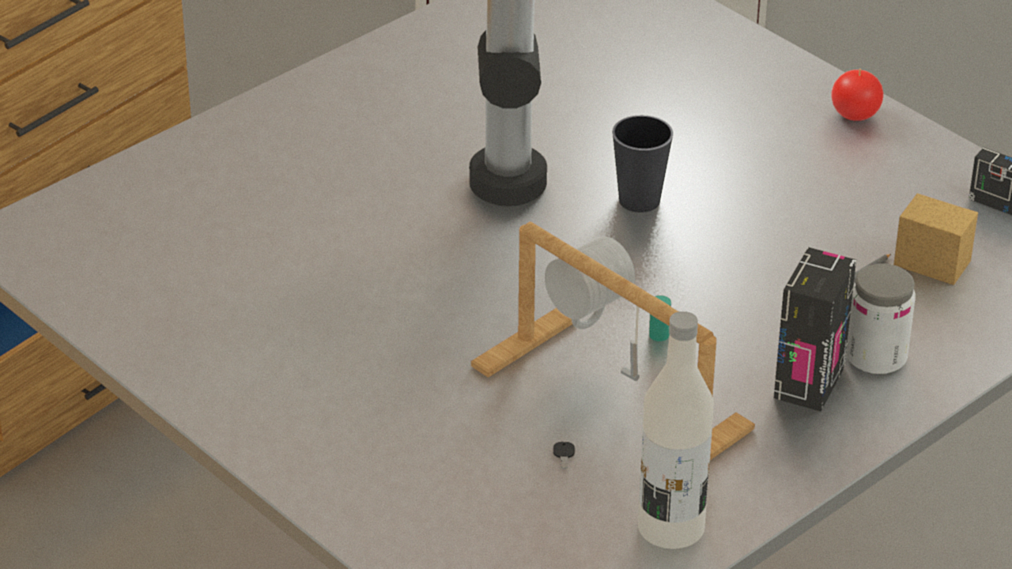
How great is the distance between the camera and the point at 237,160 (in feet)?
11.790

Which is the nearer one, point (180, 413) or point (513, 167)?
point (180, 413)

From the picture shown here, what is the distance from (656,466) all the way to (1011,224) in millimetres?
789

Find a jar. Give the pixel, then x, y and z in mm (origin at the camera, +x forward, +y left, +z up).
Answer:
(881, 318), at (3194, -447, -41)

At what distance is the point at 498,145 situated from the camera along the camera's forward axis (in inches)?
137.10

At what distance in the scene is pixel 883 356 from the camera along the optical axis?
3.229m

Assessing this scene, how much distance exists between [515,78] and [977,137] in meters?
2.104

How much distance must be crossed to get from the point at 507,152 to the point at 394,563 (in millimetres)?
702

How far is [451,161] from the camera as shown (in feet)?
11.796

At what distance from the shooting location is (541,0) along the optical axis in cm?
391.3

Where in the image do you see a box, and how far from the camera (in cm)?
(935, 239), 336.5 cm

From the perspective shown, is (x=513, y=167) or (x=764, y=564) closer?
(x=513, y=167)

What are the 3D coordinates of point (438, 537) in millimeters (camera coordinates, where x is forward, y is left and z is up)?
(3025, 76, -286)

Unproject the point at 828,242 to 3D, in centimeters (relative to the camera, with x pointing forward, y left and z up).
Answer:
(346.1, -41.7, 5.5)

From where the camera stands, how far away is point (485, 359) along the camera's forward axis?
10.669ft

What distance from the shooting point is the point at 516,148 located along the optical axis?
11.432 feet

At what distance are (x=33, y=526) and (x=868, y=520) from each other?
4.516ft

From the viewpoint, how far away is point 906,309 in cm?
319.5
